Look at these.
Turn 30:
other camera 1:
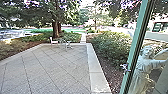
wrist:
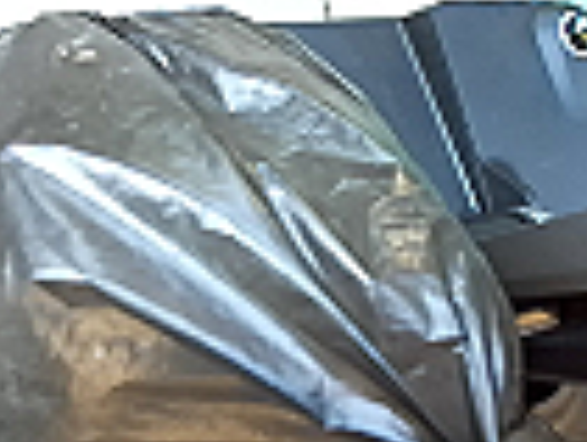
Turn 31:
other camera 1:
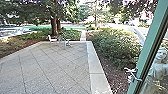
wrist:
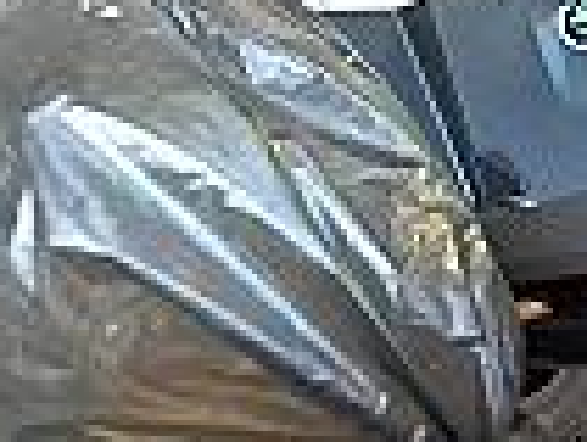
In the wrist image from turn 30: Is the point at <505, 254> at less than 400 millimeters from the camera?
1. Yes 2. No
1.
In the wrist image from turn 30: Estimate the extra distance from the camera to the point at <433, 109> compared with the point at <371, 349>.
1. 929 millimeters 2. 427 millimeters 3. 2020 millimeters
2.
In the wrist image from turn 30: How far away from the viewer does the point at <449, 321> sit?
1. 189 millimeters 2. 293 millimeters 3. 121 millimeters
3.
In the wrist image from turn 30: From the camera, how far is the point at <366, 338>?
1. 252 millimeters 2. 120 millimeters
2.
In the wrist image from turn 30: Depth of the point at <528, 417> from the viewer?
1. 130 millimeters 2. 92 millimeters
1.
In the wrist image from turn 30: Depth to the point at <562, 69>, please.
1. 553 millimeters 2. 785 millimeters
1.
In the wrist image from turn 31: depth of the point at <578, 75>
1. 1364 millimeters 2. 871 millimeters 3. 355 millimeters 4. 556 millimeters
4.
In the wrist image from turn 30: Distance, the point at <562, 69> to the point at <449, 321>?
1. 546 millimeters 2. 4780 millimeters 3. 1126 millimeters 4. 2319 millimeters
1.
